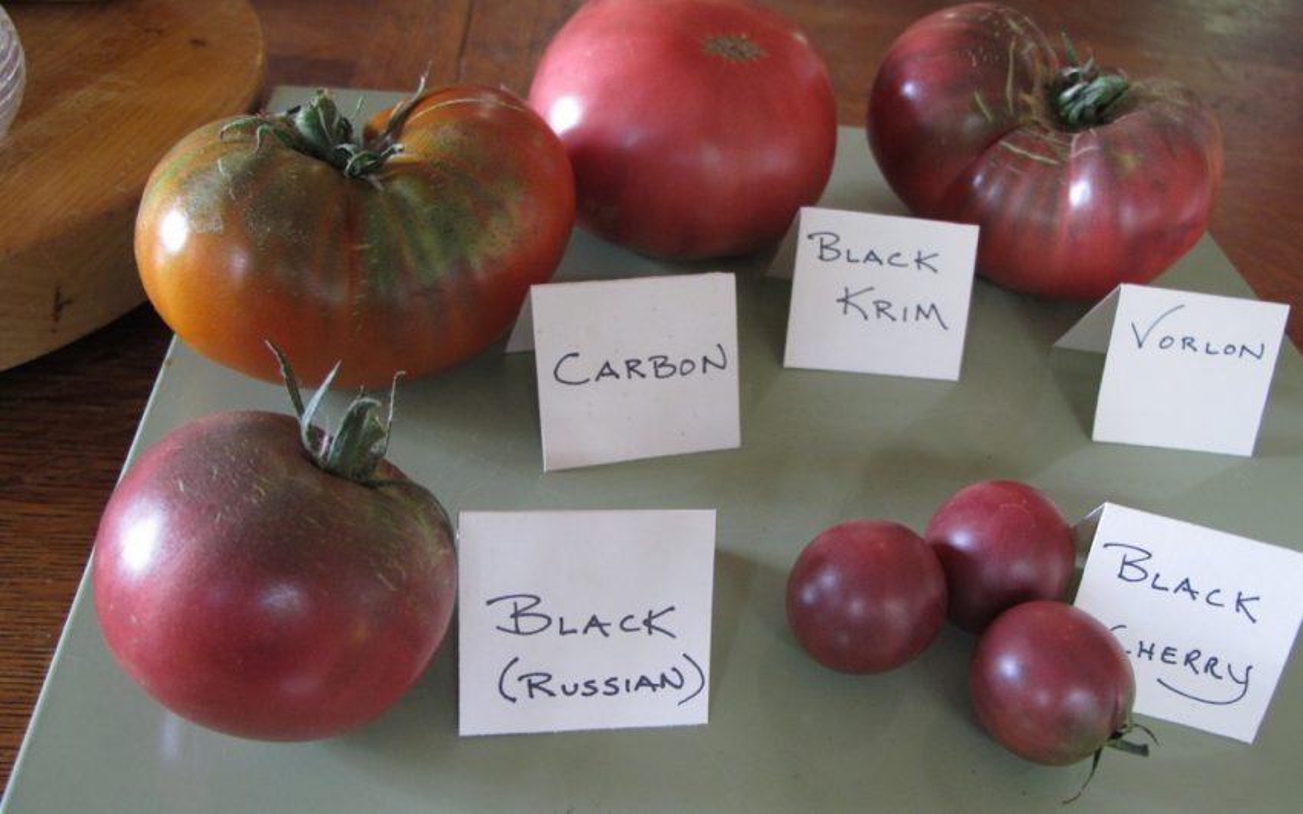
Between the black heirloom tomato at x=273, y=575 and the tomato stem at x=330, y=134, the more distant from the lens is the tomato stem.
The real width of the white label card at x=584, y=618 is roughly 55 millimeters.
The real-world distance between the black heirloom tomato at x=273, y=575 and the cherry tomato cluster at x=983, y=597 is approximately 158 millimeters.
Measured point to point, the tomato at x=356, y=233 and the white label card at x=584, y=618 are 104 millimeters apart.
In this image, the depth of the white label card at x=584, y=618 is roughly 382 millimeters.
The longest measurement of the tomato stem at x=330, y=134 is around 42 millimeters.
